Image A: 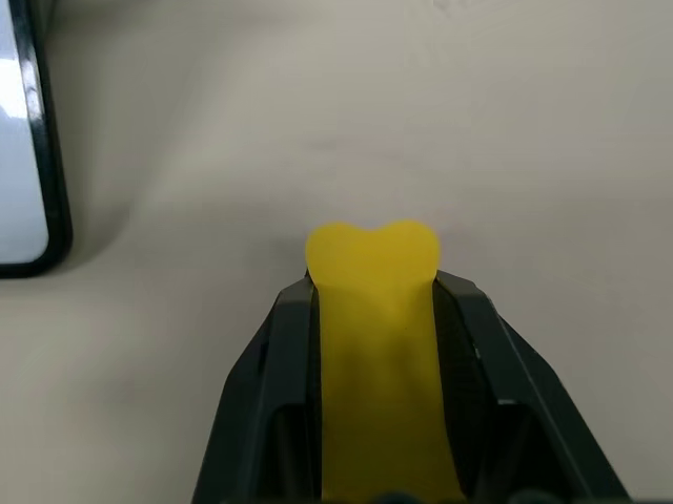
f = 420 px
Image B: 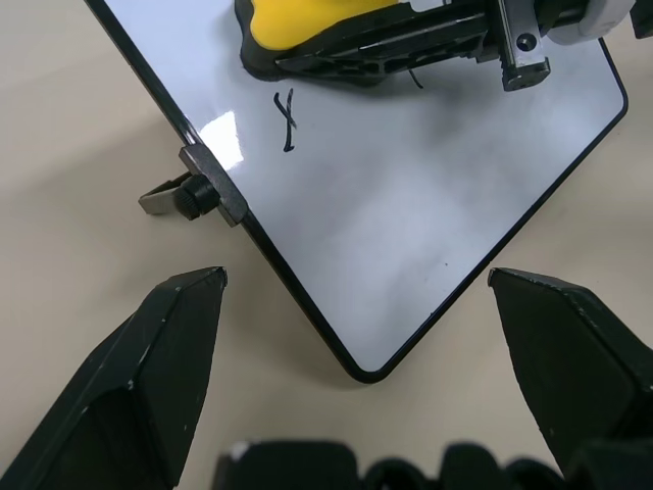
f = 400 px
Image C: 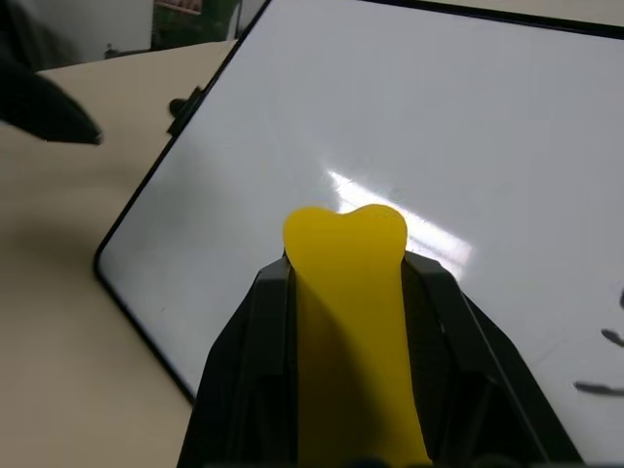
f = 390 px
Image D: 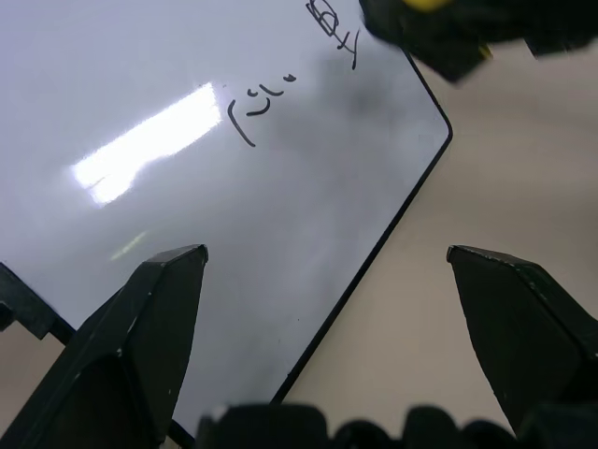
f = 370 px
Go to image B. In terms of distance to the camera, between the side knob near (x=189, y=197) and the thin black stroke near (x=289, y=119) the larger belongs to the thin black stroke.
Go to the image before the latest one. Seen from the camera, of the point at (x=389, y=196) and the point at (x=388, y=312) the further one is the point at (x=389, y=196).
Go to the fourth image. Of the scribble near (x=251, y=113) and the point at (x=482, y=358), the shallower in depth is the point at (x=482, y=358).
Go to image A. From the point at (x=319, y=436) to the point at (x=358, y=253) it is 4.1 cm.
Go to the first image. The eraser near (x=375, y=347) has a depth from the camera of 8.7 cm.
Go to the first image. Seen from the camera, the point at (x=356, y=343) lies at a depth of 8.7 cm.
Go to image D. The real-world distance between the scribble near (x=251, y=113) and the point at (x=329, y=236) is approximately 7.9 cm.
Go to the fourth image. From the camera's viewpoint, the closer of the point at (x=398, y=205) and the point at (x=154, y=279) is the point at (x=154, y=279).
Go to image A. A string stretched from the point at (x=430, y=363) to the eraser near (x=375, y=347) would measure 1.2 cm.
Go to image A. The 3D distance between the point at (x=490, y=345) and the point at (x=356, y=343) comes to 2.9 cm.
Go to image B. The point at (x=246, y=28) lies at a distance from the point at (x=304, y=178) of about 5.7 cm.
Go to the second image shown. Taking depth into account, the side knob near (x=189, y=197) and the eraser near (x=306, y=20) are 7.4 cm apart.
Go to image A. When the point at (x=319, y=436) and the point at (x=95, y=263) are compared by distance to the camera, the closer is the point at (x=319, y=436).
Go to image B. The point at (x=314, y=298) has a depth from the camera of 14.8 cm.
